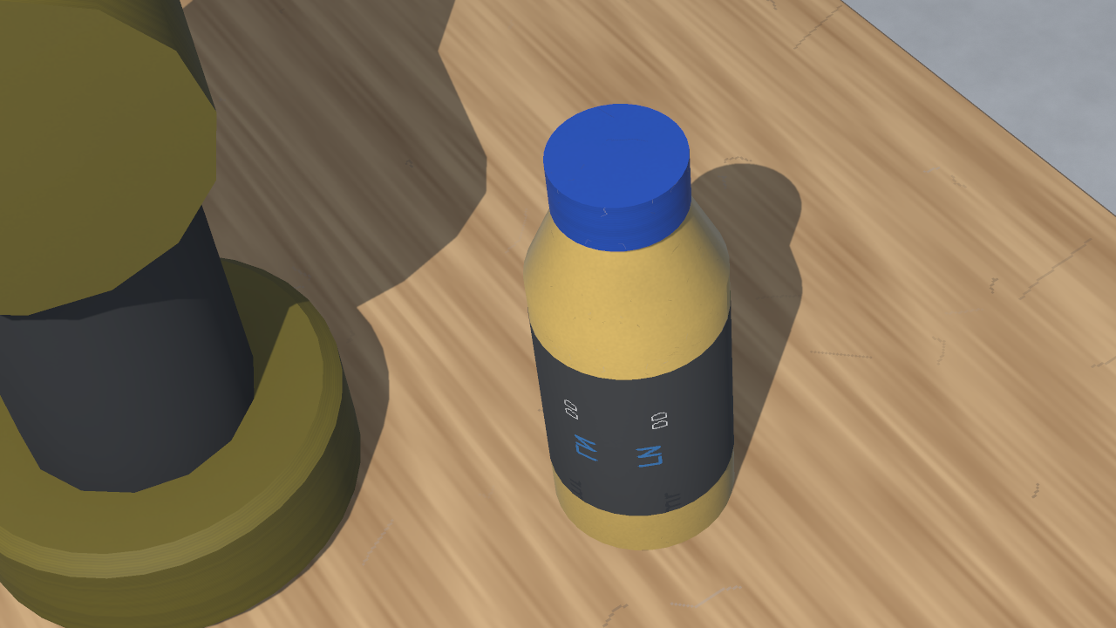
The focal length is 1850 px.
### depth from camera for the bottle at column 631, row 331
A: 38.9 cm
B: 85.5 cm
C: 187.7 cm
A

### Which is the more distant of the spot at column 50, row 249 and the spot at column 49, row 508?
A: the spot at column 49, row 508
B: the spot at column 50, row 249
A

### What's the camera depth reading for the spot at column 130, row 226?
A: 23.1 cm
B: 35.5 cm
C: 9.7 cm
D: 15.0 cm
B

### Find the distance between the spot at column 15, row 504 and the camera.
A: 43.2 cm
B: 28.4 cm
A

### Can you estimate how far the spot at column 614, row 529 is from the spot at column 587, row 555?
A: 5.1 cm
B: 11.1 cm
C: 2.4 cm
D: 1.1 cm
D

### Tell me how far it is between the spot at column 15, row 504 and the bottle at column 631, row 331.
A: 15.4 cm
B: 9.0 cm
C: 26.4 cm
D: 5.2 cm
A

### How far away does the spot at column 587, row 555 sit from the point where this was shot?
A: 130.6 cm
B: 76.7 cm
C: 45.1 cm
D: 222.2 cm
C

